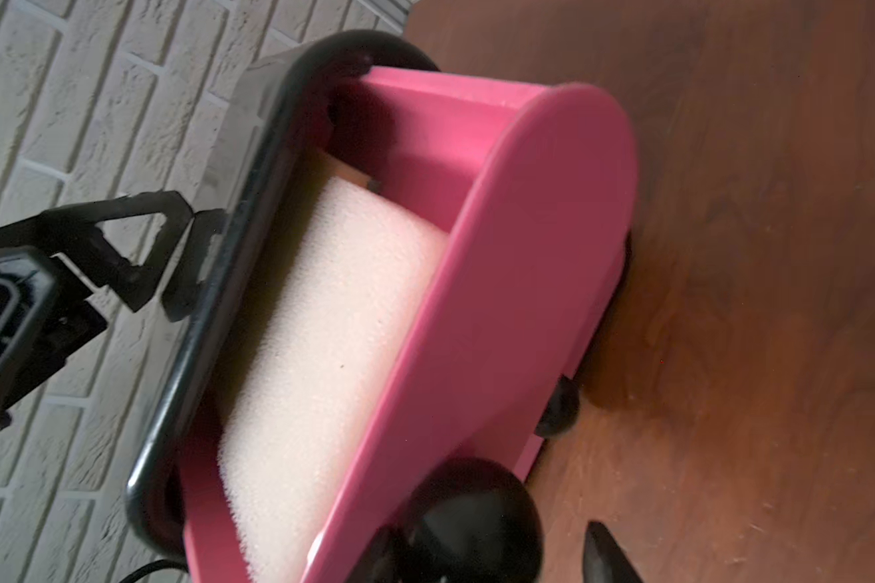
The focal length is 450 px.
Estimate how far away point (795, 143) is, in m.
0.196
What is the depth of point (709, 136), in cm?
22.9
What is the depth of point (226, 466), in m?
0.157
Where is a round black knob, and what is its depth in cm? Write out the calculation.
Position in the image: (472, 526)
Endpoints: (400, 546), (542, 546)
Size in the image = 542 − 400 = 142 px
Physical size ≈ 2.7 cm
Depth = focal length × physical size ÷ size in the image = 450 × 2.7 ÷ 142 = 8.6 cm
